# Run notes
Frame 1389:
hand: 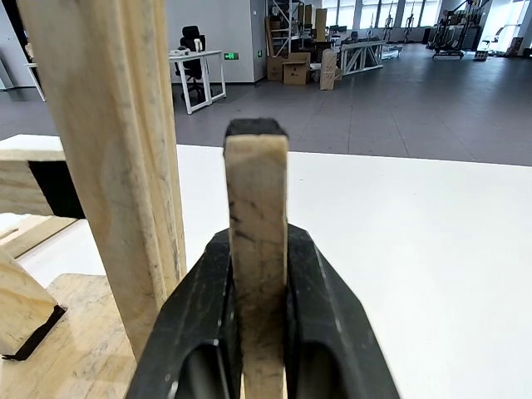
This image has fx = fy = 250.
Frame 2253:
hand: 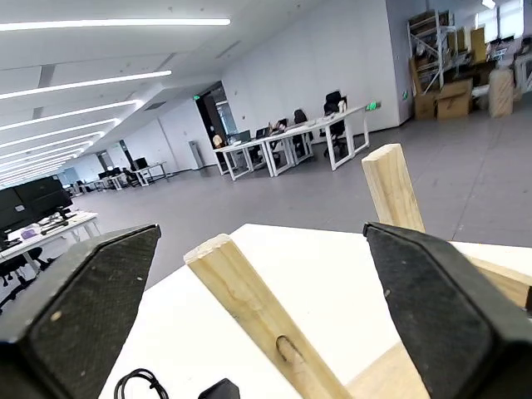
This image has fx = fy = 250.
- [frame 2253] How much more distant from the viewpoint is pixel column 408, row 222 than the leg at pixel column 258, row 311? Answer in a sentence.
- The camera's distance to pixel column 408, row 222 is greater than its distance to the leg at pixel column 258, row 311 by 6 cm.
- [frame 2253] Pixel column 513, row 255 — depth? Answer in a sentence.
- Seen from the camera, pixel column 513, row 255 lies at a depth of 36 cm.
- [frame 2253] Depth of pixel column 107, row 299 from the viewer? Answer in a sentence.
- As far as I can tell, pixel column 107, row 299 is 7 cm from the camera.
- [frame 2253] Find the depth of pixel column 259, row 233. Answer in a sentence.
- Along the camera's viewing axis, pixel column 259, row 233 is 73 cm out.
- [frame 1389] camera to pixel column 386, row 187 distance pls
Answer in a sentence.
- From the lens, pixel column 386, row 187 is about 33 cm away.
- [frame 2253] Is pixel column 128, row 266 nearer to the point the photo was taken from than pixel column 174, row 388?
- yes
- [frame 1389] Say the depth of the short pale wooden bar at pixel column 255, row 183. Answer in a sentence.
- The short pale wooden bar at pixel column 255, row 183 lies at roughly 5 cm from the camera.
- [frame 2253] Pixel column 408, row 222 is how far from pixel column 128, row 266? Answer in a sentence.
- The segment joining pixel column 128, row 266 and pixel column 408, row 222 has a length of 16 cm.
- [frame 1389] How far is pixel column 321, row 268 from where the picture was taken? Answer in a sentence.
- The distance from the camera to pixel column 321, row 268 is 6 cm.
